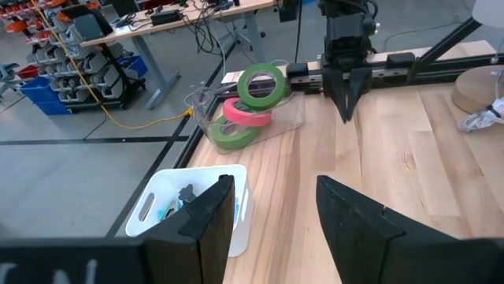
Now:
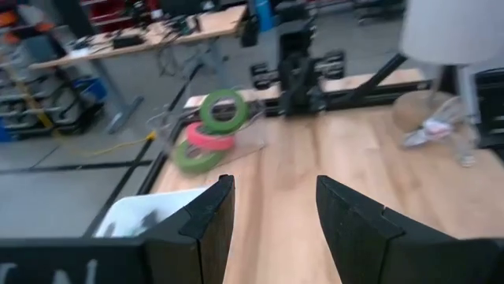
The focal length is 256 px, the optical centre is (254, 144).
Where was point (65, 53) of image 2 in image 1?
[110, 30]
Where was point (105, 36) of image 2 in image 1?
[146, 13]
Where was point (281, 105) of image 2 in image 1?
[323, 81]
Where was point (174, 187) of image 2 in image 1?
[209, 162]
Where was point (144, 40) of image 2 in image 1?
[182, 16]
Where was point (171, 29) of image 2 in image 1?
[208, 4]
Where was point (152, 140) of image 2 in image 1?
[189, 116]
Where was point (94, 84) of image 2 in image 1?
[136, 60]
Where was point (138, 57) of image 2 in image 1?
[176, 35]
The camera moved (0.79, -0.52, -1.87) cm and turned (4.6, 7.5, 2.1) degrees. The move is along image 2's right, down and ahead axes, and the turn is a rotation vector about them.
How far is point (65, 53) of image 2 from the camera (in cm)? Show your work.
Match in image 1: (110, 30)
Lens distortion: small
With the camera's turn undone = (110, 30) rotated by (-4.6, -7.5, -2.1) degrees = (64, 51)
Shift in y = 51 - 53 = -2 px, too small to triangulate
Depth by eye: about 218.0 cm
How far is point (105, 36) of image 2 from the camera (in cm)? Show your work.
Match in image 1: (146, 13)
Lens distortion: small
With the camera's turn undone = (146, 13) rotated by (-4.6, -7.5, -2.1) degrees = (104, 35)
Shift in x = 104 - 105 = -1 px, too small to triangulate
Depth by eye: about 234.5 cm
